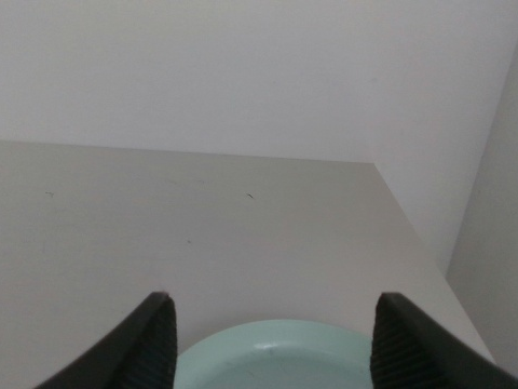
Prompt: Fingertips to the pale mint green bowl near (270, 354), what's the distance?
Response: Approximately 223 mm.

